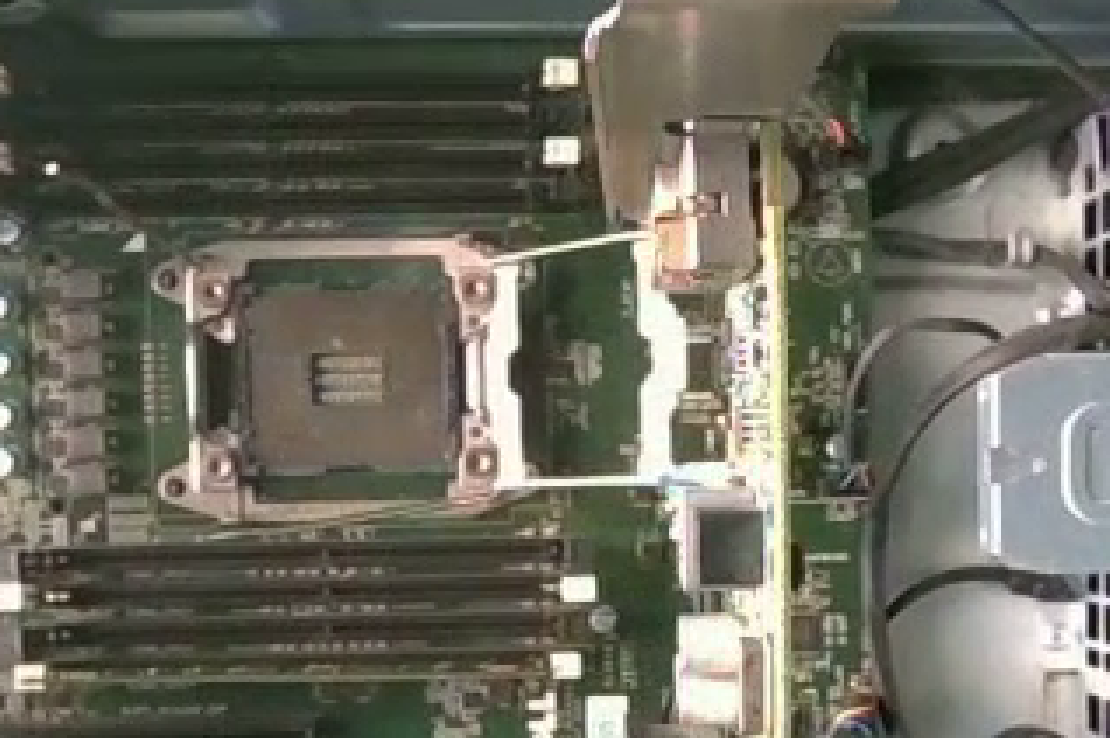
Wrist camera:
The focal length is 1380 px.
- the CPU socket - width (cm): 8.5
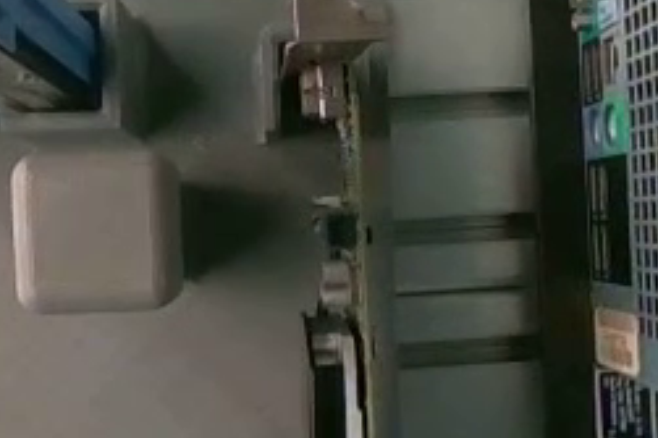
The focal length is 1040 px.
- the grey block near (98, 226) - width (cm): 2.9
